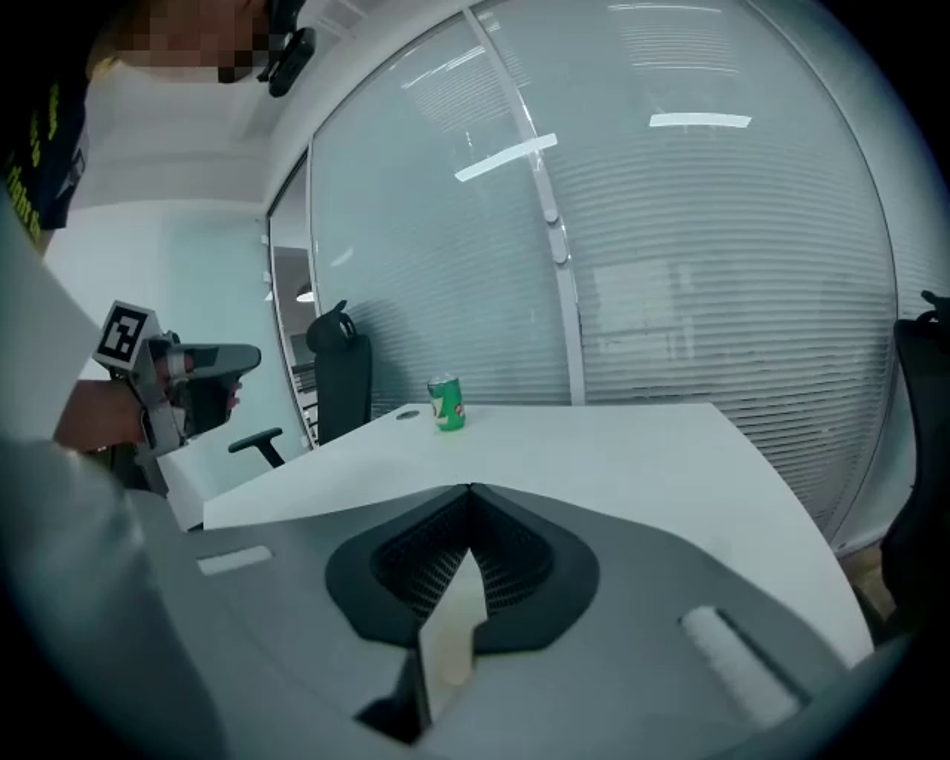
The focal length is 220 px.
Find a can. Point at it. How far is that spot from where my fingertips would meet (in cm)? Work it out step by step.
Where the fingertips would meet: pixel (461, 481), depth ≈ 10.7 cm
Can: pixel (444, 403), depth ≈ 43.8 cm
Forward = object depth - fingertip depth = 43.8 - 10.7 = 33.1 cm
Right of the fingertips ≈ -5.4 cm
Down from the fingertips ≈ 0.1 cm
Straight-line distance = √(forward² + right² + down²) = √(33.1² + (-5.4)² + 0.1²) = 33.5 cm
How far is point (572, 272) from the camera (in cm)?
45.2
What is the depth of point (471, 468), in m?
0.321
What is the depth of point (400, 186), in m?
0.604
